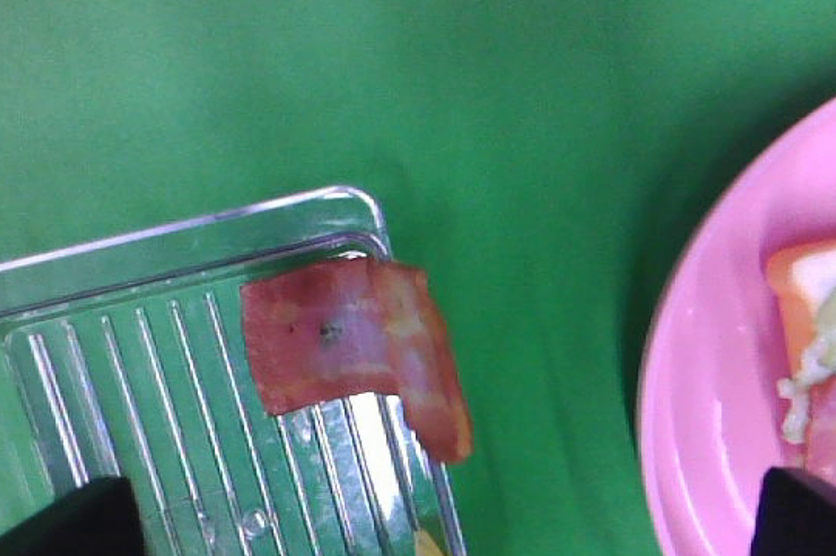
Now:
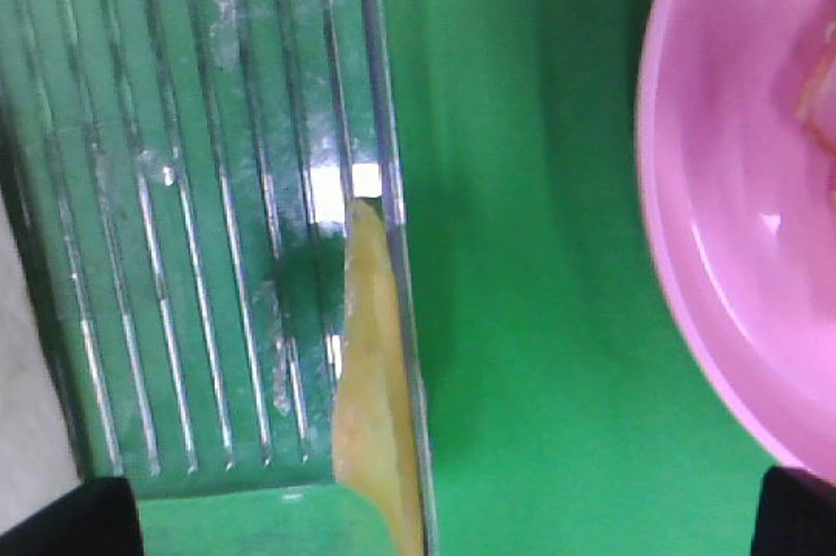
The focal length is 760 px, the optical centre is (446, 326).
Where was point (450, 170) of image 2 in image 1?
[493, 490]
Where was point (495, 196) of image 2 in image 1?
[533, 506]
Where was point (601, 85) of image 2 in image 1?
[607, 411]
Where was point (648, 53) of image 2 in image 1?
[645, 422]
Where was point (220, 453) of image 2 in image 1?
out of view
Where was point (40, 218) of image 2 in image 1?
out of view
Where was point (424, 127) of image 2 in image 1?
[468, 461]
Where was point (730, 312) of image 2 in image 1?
out of view
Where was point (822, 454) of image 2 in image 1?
out of view
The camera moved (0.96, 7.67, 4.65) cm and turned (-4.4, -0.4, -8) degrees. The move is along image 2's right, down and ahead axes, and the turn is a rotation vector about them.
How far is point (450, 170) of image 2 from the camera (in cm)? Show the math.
Match in image 1: (493, 490)
Lens distortion: small
With the camera's turn undone = (493, 490) rotated by (4.4, 0.4, 8) degrees = (479, 435)
Parallax in y = 435 - 170 = 265 px
Pixels from centre = 435 - 326 = 109 px
Depth = (focal length * move down - pixels from centre * move ahead) / parallax = (760 * 7.67 - 109 * 4.65) / 265 = (5829.2 - 506.85) / 265 = 5322.35 / 265 = 20.1 cm
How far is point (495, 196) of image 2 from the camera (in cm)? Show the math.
Match in image 1: (533, 506)
Lens distortion: small
With the camera's turn undone = (533, 506) rotated by (4.4, 0.4, 8) degrees = (515, 456)
Parallax in y = 456 - 196 = 260 px
Pixels from centre = 456 - 326 = 130 px
Depth = (focal length * move down - pixels from centre * move ahead) / parallax = (760 * 7.67 - 130 * 4.65) / 260 = (5829.2 - 604.5) / 260 = 5224.7 / 260 = 20.1 cm
